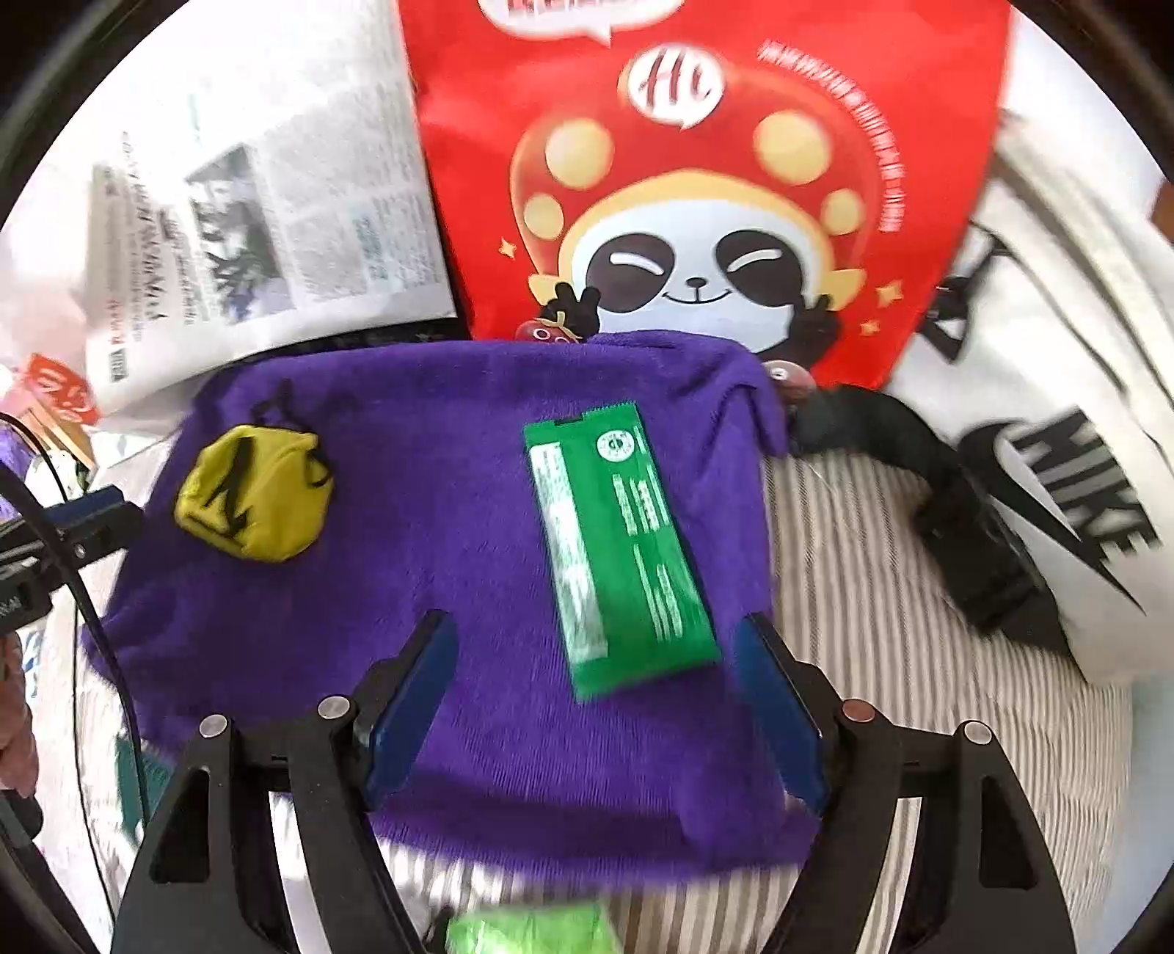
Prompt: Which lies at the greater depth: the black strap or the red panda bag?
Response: black strap

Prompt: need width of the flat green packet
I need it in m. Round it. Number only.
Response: 0.05

